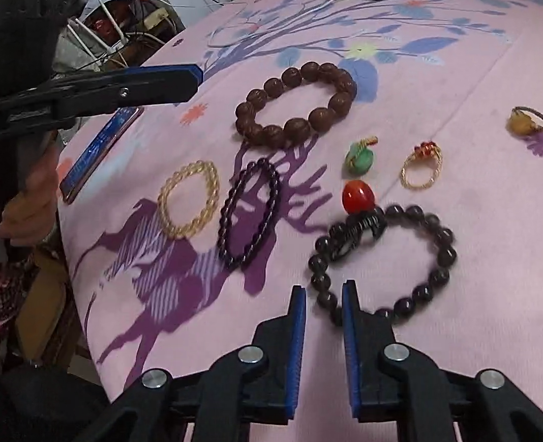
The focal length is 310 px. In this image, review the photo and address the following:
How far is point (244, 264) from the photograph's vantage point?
0.548 feet

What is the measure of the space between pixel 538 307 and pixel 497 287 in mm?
21

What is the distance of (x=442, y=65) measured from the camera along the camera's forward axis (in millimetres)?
187

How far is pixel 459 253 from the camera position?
117mm

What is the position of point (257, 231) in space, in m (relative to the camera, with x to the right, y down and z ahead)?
(-0.008, 0.006, 0.172)

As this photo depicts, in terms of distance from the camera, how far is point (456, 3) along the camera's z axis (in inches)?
9.49

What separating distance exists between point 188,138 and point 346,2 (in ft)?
0.911

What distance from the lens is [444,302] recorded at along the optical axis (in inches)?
4.34

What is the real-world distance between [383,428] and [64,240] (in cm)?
35.4

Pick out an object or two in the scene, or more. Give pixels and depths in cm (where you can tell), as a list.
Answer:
- purple bracelet (225,237)
- phone (101,150): 36.3 cm
- green ring (360,161)
- red bead (359,196): 13.5 cm
- dark bead bracelet (442,278)
- gold ring (421,171)

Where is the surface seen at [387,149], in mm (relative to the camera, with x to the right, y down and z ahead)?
(65, -41, 165)

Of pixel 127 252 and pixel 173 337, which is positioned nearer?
pixel 173 337

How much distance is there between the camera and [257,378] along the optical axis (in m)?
0.072

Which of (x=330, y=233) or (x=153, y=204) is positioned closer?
(x=330, y=233)

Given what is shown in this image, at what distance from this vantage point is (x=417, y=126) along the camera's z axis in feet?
0.540

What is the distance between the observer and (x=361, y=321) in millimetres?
87

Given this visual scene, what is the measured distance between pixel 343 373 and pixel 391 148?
0.398 ft

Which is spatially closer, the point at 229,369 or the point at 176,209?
the point at 229,369
